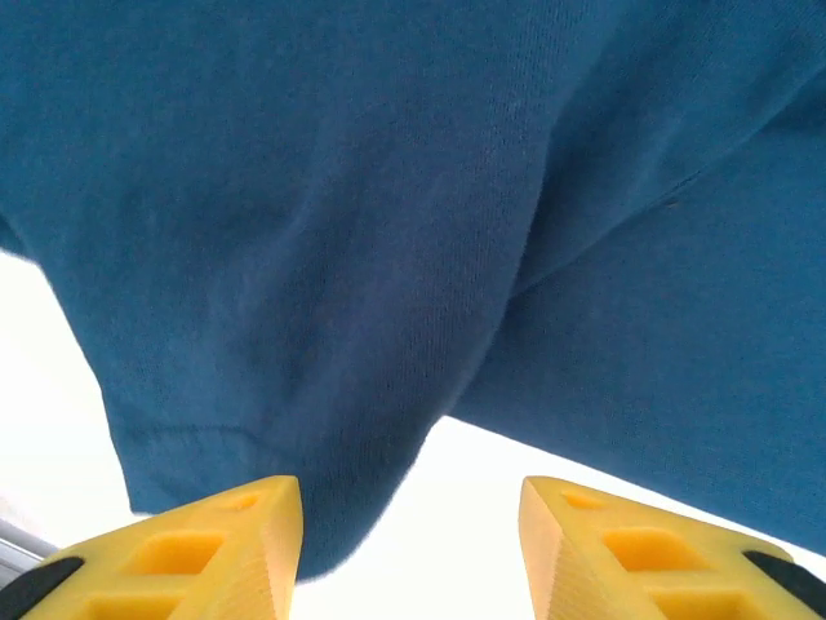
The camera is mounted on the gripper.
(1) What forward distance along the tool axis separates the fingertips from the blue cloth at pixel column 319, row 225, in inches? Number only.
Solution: 1.8
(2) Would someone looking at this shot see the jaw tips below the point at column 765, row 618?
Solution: no
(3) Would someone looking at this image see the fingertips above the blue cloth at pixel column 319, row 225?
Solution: no
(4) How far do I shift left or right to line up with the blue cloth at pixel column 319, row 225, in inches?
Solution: left: 0.8
